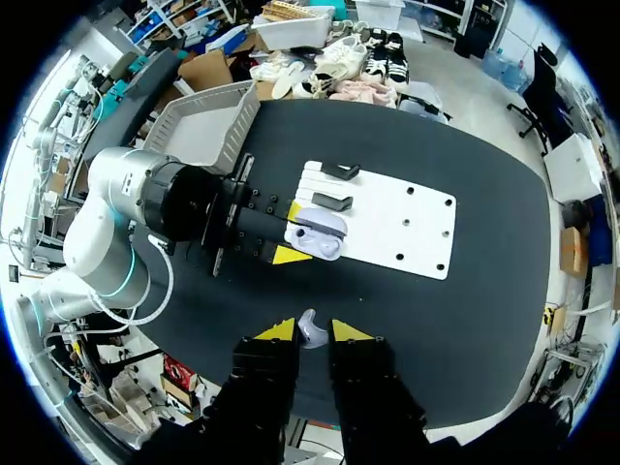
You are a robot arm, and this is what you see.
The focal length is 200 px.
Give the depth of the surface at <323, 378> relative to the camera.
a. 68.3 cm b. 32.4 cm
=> b
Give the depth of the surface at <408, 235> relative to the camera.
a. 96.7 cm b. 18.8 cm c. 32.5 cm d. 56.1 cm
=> c
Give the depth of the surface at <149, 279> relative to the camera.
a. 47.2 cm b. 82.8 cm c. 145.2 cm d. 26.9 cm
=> d
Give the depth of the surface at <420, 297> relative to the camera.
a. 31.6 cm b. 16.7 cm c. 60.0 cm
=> a
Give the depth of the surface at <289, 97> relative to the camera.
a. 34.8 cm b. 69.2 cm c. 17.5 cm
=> b
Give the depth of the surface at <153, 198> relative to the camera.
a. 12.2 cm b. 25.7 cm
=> a
